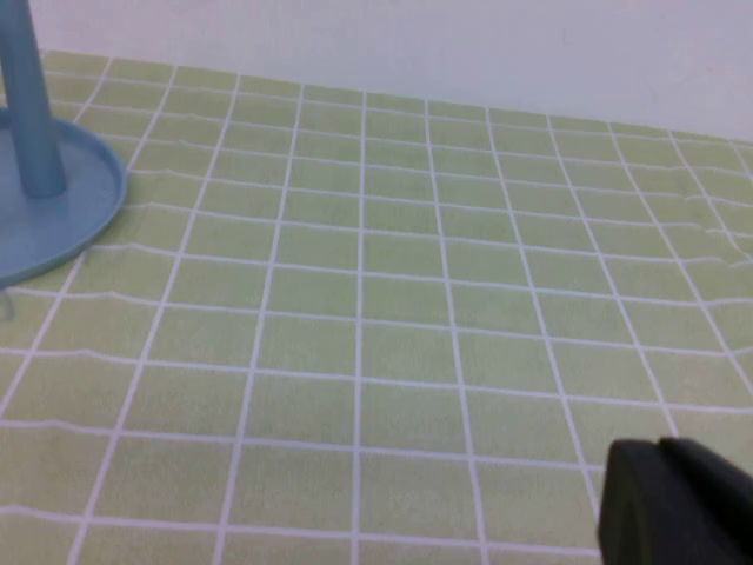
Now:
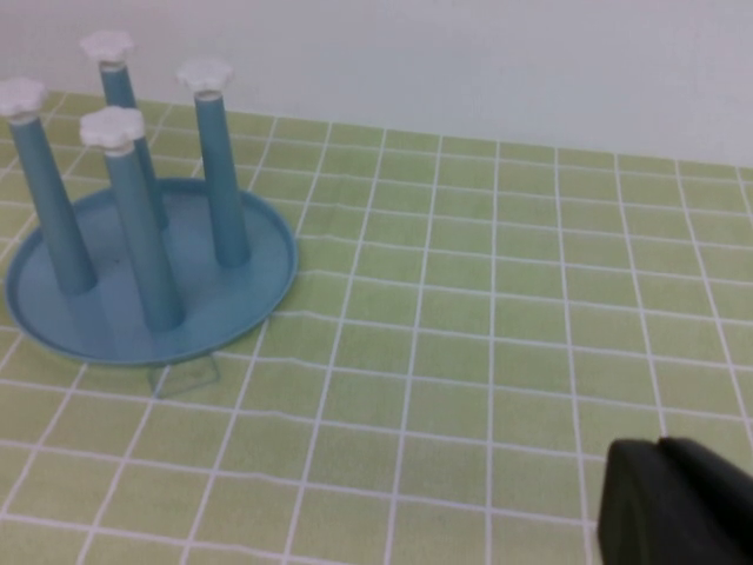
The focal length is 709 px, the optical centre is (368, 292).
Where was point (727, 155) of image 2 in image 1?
[596, 111]
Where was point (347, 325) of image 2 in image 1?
[187, 259]
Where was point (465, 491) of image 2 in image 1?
[328, 430]
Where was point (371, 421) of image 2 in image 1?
[212, 359]
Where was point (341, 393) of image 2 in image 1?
[175, 330]
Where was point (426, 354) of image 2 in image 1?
[283, 289]
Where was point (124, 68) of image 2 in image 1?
out of view
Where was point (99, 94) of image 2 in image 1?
out of view
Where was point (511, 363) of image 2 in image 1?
[382, 296]
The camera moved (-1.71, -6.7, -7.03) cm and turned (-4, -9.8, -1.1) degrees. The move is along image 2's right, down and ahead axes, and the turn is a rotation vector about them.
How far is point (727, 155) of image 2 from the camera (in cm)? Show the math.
In image 1: (596, 111)
Lens distortion: small
With the camera's turn undone = (596, 111) rotated by (4, 9.8, 1.1) degrees = (750, 47)
Shift in y = 47 - 155 = -108 px
Pixels from centre = 47 - 292 = -245 px
Depth = (focal length * move down - pixels from centre * move ahead) / shift = (709 * (-6.7) - (-245) * (-7.03)) / (-108) = (-4750.3 - 1722.35) / (-108) = -6472.65 / (-108) = 59.9 cm
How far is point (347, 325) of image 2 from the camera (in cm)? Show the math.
In image 1: (187, 259)
Lens distortion: small
With the camera's turn undone = (187, 259) rotated by (4, 9.8, 1.1) degrees = (312, 208)
Shift in y = 208 - 325 = -117 px
Pixels from centre = 208 - 292 = -84 px
Depth = (focal length * move down - pixels from centre * move ahead) / shift = (709 * (-6.7) - (-84) * (-7.03)) / (-117) = (-4750.3 - 590.52) / (-117) = -5340.82 / (-117) = 45.6 cm
